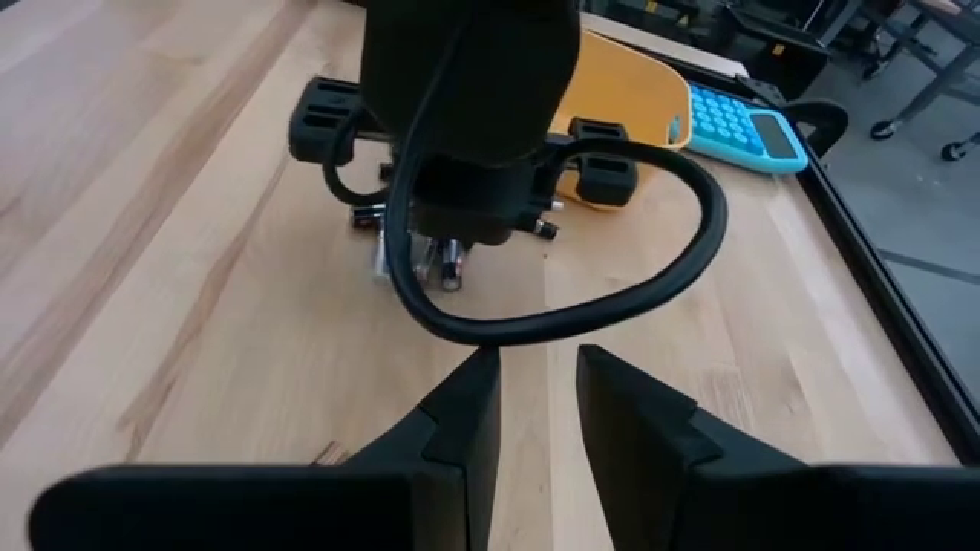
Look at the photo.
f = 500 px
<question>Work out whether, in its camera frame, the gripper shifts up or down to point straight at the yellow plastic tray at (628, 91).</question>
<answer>up</answer>
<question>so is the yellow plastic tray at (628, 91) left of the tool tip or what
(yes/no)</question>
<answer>no</answer>
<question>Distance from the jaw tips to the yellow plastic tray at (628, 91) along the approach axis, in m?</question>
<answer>0.399 m</answer>
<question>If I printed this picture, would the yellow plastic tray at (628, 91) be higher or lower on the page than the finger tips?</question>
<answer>higher</answer>
